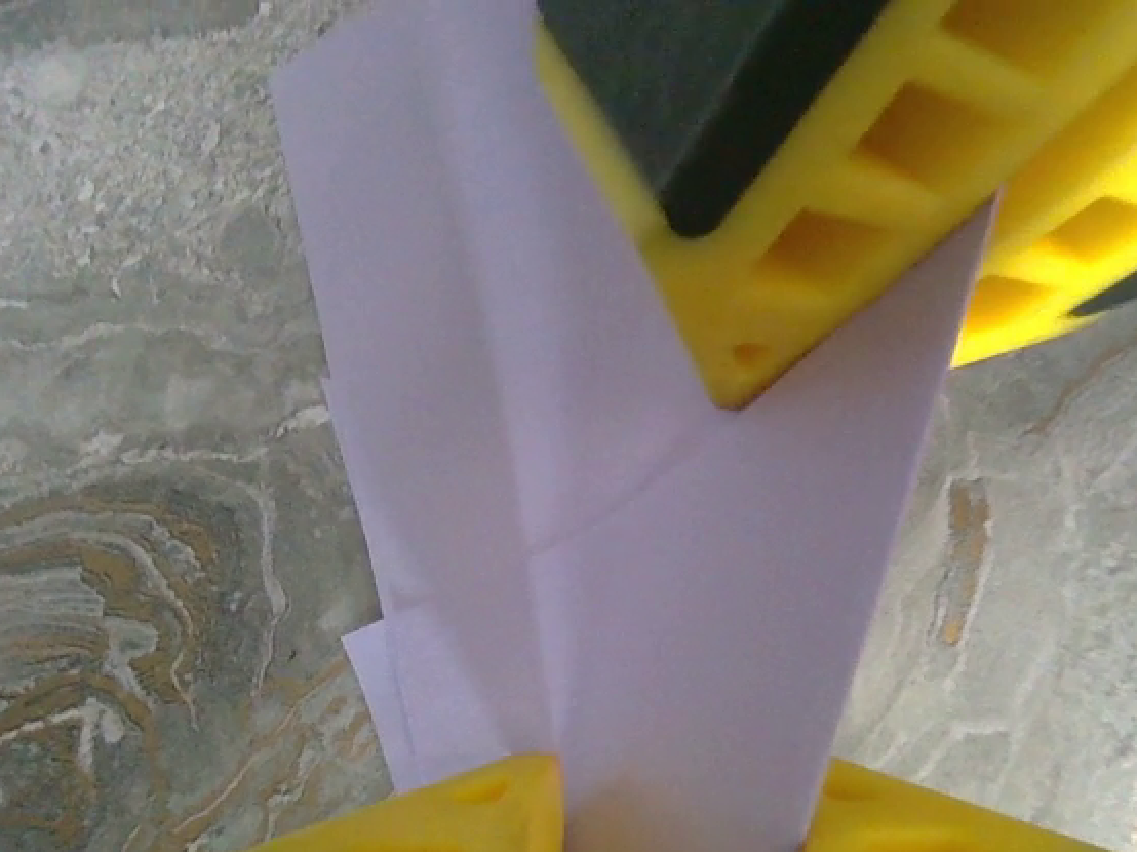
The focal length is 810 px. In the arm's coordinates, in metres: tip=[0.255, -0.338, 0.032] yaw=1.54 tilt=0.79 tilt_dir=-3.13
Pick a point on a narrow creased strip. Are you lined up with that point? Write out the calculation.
Narrow creased strip: at (680, 616)
Where the gripper would land if lowered vertically: (659, 796)
Error right in the image ~ 0.003 m
Error up in the image ~ 0.020 m
Image right, in the arm's axes = (cos(yaw), sin(yaw)) = (cos(1.54), sin(1.54)) = (0.031, 1.000)
Image up, in the arm's axes = (-sin(yaw), cos(yaw)) = (-1.000, 0.031)
Move = error right * image right + error up * image up = 0.003 * (0.031, 1.000) + 0.020 * (-1.000, 0.031) = (-0.020, 0.004) m
Goal = tip + move = (0.255, -0.338) + (-0.020, 0.004) = (0.235, -0.334) m
Length of the move = sqrt((-0.020)**2 + 0.004**2) = 0.02040 m
Lined up (within 0.02 m)? 0.02040 >= 0.02, so no
